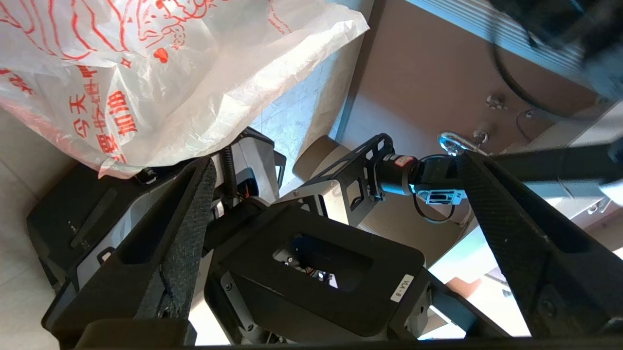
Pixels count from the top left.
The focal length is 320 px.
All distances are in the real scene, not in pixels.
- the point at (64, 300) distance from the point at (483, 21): 948 millimeters.
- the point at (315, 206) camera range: 550 millimeters.
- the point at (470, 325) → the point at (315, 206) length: 290 millimeters.
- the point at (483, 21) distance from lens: 672 millimeters.
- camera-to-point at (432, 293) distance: 363 millimeters.
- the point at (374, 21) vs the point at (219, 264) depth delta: 889 millimeters.
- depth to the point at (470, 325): 342 millimeters.
